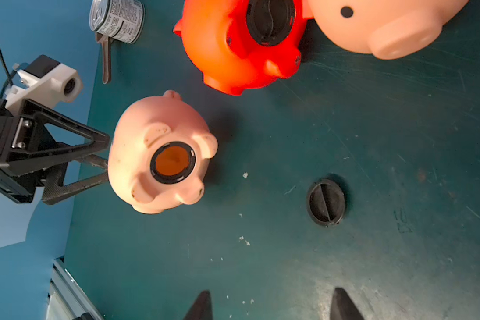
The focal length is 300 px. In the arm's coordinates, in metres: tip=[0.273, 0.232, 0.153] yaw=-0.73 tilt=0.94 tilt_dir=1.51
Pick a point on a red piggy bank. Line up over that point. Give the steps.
Red piggy bank: at (239, 29)
Spot straight below the gripper: (402, 264)
Gap right in the image: about -0.081 m
Gap up in the image: about 0.161 m
Image right, in the arm's axes = (cos(yaw), sin(yaw)) = (cos(-0.73), sin(-0.73)) = (0.745, -0.667)
Image up, in the arm's axes = (-sin(yaw), cos(yaw)) = (0.667, 0.745)
Move = gap right * image right + gap up * image up = -0.081 * (0.745, -0.667) + 0.161 * (0.667, 0.745) = (0.047, 0.174) m
New position = tip + move = (0.273, 0.232) + (0.047, 0.174) = (0.320, 0.406) m
Length of the move = sqrt(0.047^2 + 0.174^2) = 0.180 m
Already lined up (within 0.02 m)? 0.180 >= 0.02, so no
